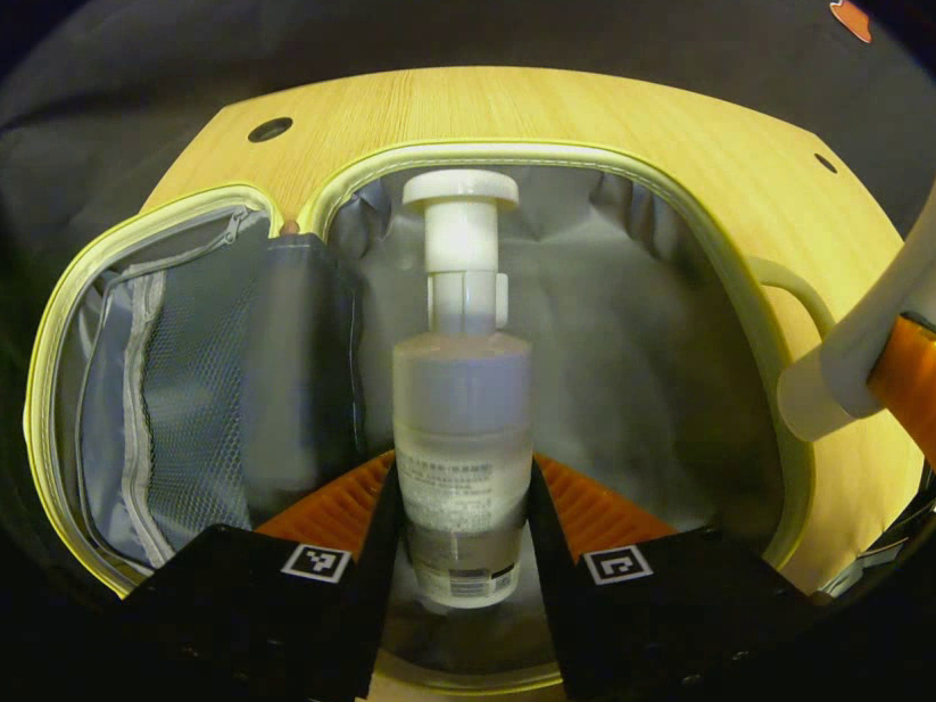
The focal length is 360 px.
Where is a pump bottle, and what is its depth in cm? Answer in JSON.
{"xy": [462, 430], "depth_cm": 9.8}
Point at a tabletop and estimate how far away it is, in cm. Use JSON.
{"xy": [536, 105], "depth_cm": 36.2}
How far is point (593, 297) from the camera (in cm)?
20.5
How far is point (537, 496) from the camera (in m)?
0.108
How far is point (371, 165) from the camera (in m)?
0.189
